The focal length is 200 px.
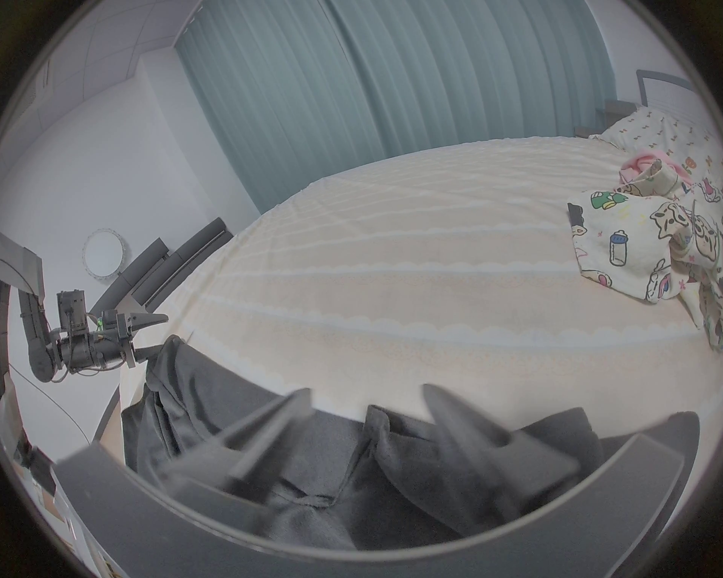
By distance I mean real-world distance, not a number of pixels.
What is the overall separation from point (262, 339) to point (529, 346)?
9.90 inches

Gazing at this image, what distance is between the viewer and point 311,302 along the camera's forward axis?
225 millimetres

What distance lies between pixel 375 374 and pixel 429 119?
58.26 inches

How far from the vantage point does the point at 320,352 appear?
0.549ft

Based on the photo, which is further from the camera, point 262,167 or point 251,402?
point 262,167

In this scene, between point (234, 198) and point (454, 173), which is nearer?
point (454, 173)

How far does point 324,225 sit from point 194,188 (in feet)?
7.510

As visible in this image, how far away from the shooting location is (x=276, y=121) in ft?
4.374

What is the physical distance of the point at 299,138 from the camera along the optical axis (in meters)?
1.402

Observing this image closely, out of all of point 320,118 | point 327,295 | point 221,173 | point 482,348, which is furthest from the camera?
point 221,173

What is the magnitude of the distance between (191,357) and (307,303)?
0.203 m

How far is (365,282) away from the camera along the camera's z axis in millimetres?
215

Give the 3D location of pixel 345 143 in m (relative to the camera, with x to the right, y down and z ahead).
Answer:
(-0.122, -1.126, 1.302)

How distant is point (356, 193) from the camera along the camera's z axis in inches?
20.87

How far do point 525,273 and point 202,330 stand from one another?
0.450 m

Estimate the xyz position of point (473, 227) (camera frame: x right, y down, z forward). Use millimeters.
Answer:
(140, -76, 219)

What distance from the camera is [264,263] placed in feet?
1.247

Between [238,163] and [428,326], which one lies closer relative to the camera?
[428,326]

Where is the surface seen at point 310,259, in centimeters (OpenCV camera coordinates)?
(-8.3, -4.7, 30.8)

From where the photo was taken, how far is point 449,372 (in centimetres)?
11.6

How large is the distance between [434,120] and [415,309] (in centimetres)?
141.3

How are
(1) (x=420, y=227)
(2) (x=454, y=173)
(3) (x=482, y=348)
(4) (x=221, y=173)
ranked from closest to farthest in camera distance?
(3) (x=482, y=348) → (1) (x=420, y=227) → (2) (x=454, y=173) → (4) (x=221, y=173)

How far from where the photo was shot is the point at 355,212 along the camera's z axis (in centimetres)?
40.2
